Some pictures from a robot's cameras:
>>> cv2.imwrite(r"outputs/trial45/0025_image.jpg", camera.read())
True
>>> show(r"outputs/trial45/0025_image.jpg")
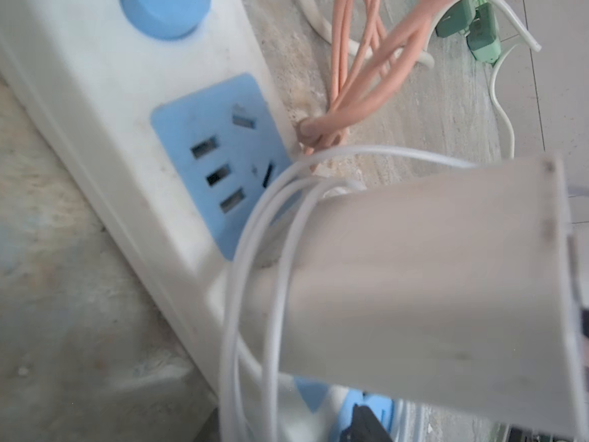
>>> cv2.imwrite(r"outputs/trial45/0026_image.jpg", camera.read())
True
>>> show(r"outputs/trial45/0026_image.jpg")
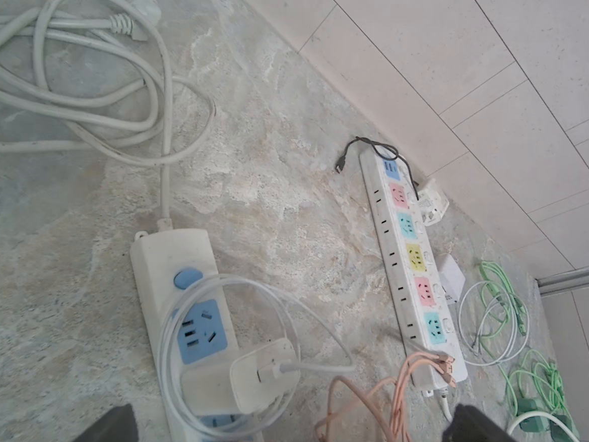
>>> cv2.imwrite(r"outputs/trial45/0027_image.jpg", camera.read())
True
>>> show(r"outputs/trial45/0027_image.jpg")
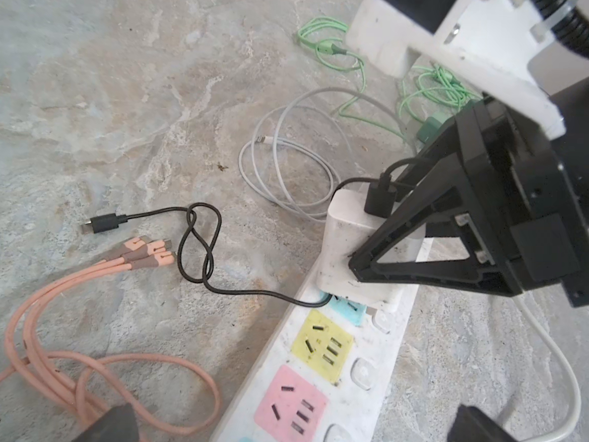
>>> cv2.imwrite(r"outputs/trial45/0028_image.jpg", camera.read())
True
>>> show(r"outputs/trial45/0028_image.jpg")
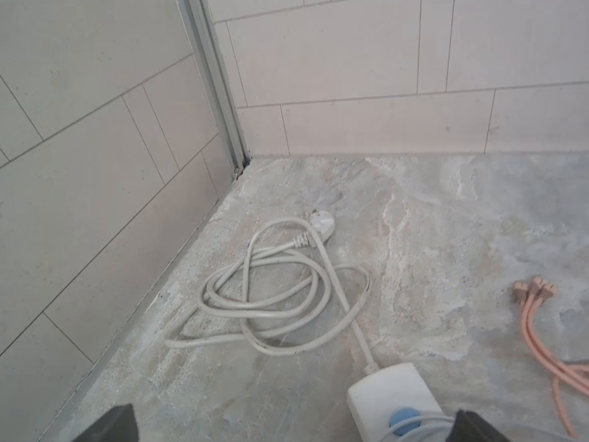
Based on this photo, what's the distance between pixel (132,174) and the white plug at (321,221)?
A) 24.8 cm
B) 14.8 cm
A)
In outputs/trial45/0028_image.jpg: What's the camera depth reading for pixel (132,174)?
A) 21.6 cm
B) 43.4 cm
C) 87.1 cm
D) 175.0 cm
B)
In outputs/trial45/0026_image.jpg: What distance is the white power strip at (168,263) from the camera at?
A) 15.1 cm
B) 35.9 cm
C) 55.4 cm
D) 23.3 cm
D)
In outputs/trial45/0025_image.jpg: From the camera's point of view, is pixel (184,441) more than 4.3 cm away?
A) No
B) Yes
B)
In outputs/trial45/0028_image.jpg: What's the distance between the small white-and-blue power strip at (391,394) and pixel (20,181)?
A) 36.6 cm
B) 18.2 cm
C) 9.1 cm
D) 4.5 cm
A)
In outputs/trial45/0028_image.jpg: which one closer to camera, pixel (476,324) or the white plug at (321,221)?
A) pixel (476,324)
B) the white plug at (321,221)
A)
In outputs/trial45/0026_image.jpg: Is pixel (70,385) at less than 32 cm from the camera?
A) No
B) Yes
B)
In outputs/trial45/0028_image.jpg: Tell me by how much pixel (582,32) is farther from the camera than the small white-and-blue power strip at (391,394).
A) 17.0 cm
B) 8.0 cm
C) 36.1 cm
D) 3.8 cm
A)
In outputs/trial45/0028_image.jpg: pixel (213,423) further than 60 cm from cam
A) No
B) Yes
A)
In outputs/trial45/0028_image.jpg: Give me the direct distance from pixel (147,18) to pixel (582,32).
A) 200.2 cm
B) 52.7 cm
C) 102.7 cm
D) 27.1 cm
B)
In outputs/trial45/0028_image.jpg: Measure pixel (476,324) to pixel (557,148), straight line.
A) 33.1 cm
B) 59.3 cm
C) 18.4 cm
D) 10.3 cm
A)
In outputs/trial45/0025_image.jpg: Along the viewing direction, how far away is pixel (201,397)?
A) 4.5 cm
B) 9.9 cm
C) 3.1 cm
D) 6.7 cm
B)
